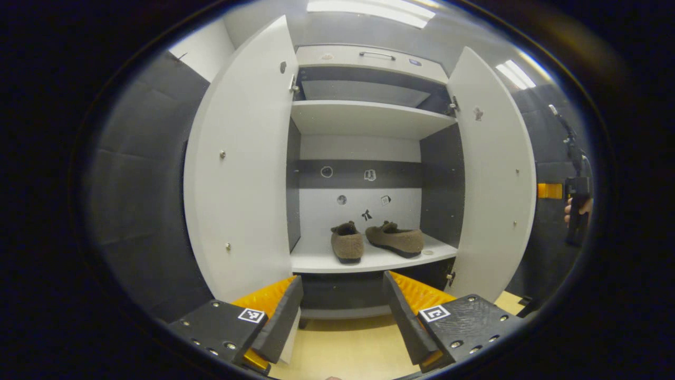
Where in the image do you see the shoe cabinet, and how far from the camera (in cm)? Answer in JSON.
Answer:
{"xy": [369, 121], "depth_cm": 49.5}

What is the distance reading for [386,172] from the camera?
2.157 feet

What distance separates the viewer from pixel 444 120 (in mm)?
409

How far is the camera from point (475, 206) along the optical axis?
0.34m

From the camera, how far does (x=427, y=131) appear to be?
20.93 inches

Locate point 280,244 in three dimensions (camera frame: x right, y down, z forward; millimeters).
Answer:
(-117, 124, 315)

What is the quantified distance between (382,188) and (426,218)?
236mm

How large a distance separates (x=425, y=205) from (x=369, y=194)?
0.799 ft

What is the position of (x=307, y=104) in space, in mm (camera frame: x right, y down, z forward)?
(-78, -253, 375)

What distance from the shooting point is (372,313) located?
38.8 cm

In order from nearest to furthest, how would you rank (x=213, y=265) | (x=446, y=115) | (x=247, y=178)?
(x=213, y=265) → (x=247, y=178) → (x=446, y=115)

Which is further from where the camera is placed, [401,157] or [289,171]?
[401,157]

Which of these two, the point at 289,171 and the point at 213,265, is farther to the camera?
the point at 289,171

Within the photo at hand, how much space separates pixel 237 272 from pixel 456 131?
2.108 feet

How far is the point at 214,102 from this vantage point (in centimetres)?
10.2

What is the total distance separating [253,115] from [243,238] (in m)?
0.18

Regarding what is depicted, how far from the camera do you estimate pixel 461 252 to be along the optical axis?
14.46 inches

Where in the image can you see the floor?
[343,348]

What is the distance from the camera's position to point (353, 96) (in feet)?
1.90
